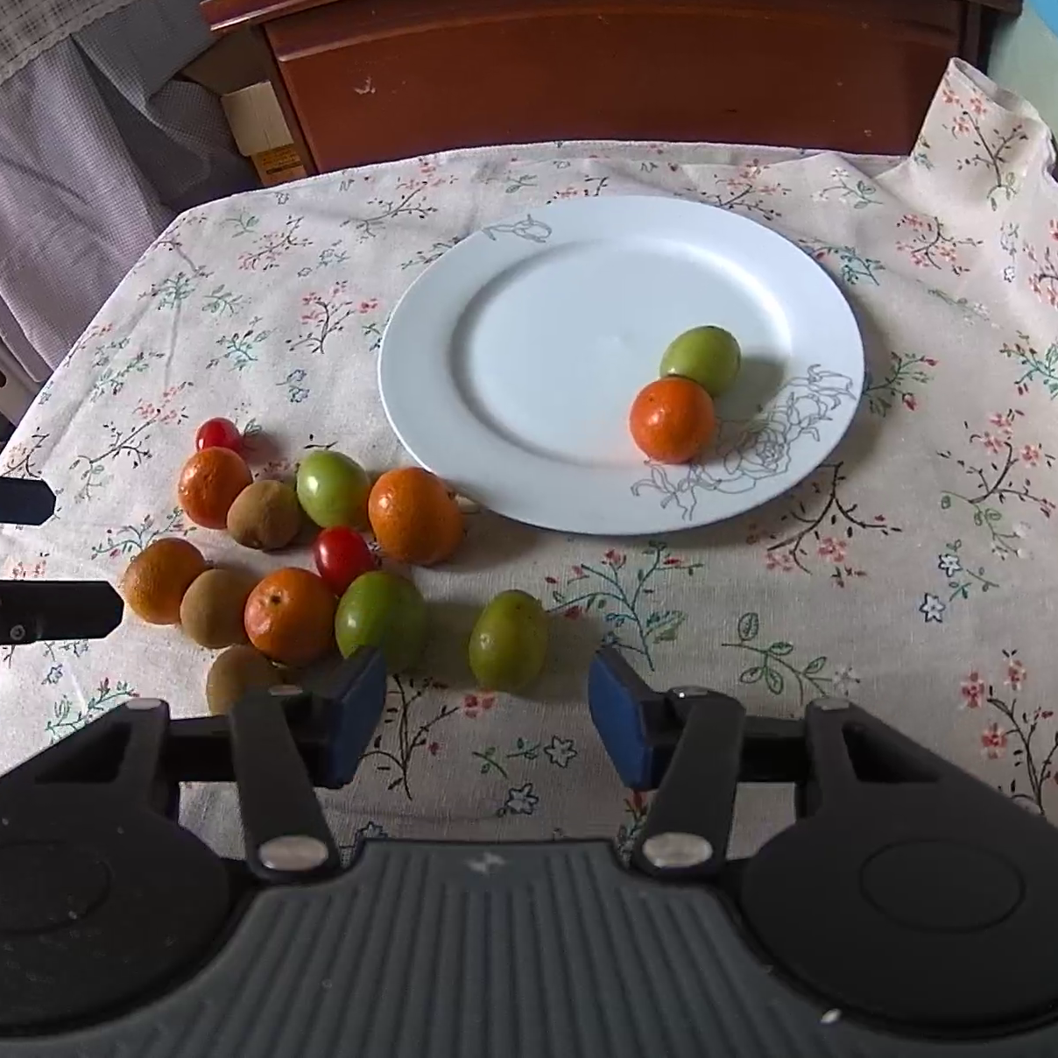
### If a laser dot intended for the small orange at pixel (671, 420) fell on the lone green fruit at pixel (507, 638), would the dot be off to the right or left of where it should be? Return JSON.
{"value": "left"}

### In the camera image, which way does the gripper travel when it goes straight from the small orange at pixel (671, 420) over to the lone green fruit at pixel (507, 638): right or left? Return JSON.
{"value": "left"}

